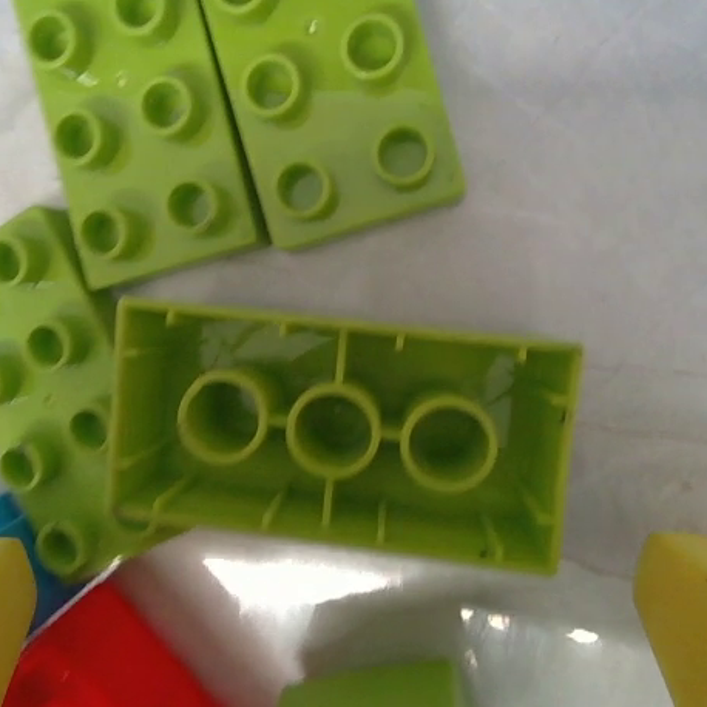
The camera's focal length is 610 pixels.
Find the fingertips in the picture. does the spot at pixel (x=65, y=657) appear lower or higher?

In the picture, the spot at pixel (x=65, y=657) appears lower than the fingertips.

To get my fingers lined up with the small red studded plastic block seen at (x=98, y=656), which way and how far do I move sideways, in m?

To be in line with the small red studded plastic block seen at (x=98, y=656), the fingertips should slide 0.041 m left.

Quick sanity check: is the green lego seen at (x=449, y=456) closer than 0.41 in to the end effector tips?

Nope

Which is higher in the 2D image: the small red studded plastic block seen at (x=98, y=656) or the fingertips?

In the 2D image, the fingertips appear higher than the small red studded plastic block seen at (x=98, y=656).

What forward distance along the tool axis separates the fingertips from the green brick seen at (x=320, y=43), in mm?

Along the gripper's pointing direction, the green brick seen at (x=320, y=43) lies ahead of the fingertips by 36 mm.

